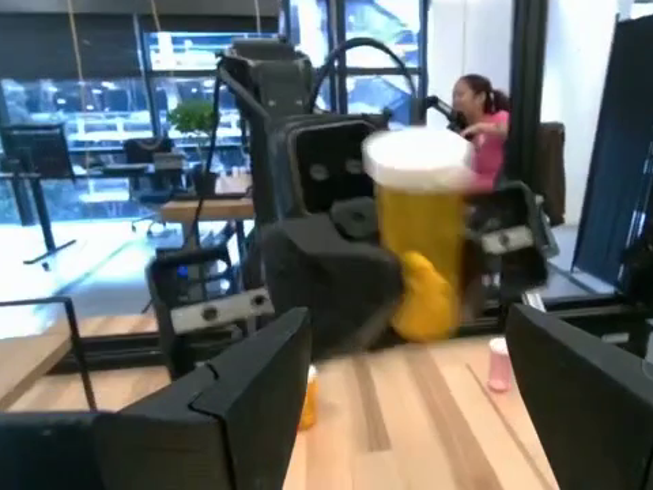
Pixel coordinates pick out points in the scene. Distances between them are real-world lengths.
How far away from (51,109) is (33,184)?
0.656m

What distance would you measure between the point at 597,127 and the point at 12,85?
4658mm

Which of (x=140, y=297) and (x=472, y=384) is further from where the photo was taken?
(x=140, y=297)

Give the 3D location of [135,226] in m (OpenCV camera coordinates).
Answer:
(-1.690, -0.162, 4.085)

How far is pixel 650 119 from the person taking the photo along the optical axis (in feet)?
8.128

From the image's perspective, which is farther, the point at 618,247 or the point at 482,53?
the point at 482,53

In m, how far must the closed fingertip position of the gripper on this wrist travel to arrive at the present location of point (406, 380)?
0.481

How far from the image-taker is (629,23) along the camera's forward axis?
8.660 feet

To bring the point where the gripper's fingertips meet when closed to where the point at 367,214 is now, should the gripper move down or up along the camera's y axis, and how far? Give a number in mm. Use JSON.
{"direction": "up", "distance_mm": 35}

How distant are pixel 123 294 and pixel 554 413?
3302 mm

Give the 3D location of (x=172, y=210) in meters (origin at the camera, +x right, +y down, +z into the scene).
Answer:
(-0.628, -0.142, 1.873)

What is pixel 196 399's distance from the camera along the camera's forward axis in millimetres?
64

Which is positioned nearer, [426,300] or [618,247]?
[426,300]

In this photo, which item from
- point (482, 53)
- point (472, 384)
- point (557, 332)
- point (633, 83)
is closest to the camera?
point (557, 332)

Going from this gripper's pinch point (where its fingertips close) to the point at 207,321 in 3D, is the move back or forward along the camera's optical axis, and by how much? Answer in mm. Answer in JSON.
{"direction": "forward", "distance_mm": 79}

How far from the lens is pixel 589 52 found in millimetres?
2994

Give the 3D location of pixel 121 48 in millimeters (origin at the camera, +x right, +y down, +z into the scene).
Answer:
(-1732, -1674, 3912)

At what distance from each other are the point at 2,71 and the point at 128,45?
1.030 m

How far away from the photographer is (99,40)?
153.07 inches

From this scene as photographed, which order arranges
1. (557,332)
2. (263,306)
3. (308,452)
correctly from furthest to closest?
1. (308,452)
2. (263,306)
3. (557,332)

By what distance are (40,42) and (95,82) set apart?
0.498 meters

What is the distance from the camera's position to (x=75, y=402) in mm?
564

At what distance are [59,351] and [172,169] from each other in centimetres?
386.0

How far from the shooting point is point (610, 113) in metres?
2.832

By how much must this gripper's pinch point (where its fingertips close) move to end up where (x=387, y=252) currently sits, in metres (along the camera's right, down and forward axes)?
(-0.002, -0.018, 0.025)

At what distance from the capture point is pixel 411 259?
124 mm

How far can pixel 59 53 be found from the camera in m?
3.889
